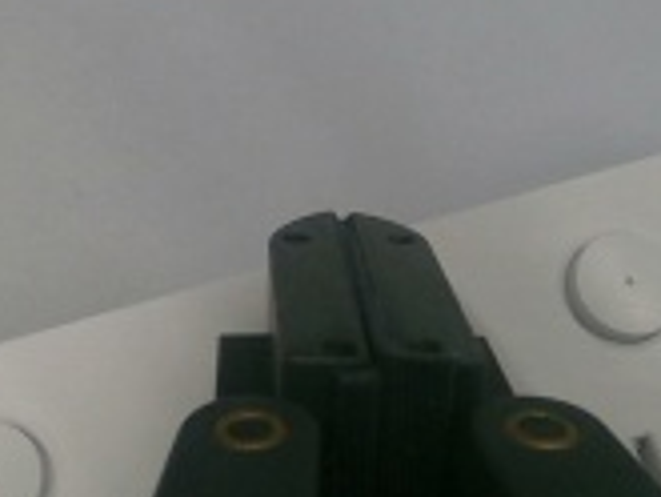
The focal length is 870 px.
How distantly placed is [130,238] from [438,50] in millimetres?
68

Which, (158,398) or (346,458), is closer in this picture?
(346,458)

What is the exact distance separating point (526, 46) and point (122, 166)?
80 millimetres

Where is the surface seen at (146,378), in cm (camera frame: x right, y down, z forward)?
(-2.3, 1.6, 10.7)

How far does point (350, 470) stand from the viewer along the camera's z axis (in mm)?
76

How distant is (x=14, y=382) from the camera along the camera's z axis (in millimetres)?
105

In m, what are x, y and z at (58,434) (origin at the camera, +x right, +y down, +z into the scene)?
(-0.033, 0.023, 0.104)

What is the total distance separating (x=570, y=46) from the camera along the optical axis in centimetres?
17.1

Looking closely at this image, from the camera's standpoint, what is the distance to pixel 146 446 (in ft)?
0.342

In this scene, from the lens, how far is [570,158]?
0.162 meters

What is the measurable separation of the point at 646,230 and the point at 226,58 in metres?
0.081

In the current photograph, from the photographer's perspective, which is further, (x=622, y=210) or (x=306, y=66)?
(x=306, y=66)

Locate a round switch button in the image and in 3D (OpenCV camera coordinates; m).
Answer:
(622, 286), at (0.037, 0.005, 0.117)

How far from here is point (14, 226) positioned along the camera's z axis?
5.74 inches

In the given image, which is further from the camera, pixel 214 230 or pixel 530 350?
pixel 214 230

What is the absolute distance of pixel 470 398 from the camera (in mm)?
76

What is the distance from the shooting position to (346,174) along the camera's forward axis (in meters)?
0.156
